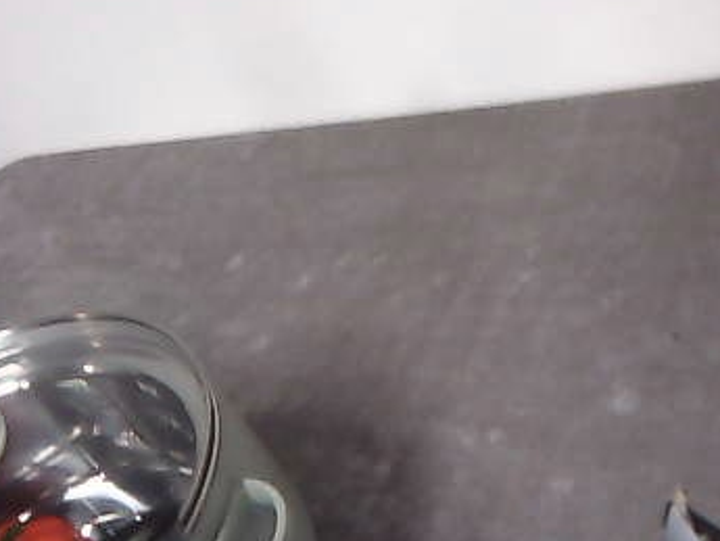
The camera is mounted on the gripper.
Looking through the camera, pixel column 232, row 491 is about 0.401 m away.
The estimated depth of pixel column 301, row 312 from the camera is 0.695 m.
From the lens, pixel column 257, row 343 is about 0.686 m away.
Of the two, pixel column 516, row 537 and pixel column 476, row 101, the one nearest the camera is pixel column 516, row 537.
